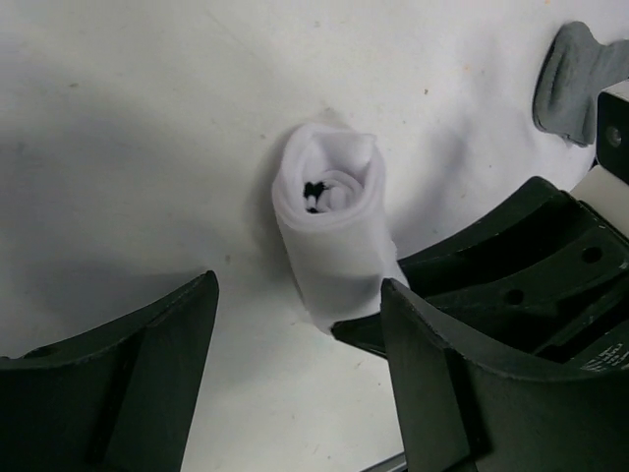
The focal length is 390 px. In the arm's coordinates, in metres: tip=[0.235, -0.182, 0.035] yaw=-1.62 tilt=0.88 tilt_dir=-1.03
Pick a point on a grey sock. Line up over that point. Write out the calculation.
Grey sock: pixel (575, 44)
Where the gripper would land: (254, 259)
Error right in the image ≈ 0.302 m
Error up in the image ≈ 0.093 m
Image right, in the arm's axes = (cos(yaw), sin(yaw)) = (cos(-1.62), sin(-1.62)) = (-0.049, -0.999)
Image up, in the arm's axes = (-sin(yaw), cos(yaw)) = (0.999, -0.049)
Move = error right * image right + error up * image up = 0.302 * (-0.049, -0.999) + 0.093 * (0.999, -0.049) = (0.078, -0.306) m
Goal = tip + move = (0.235, -0.182) + (0.078, -0.306) = (0.313, -0.488) m
Distance to move = sqrt(0.078^2 + (-0.306)^2) = 0.316 m
Lined up to begin with (within 0.02 m)? 0.316 >= 0.02, so no
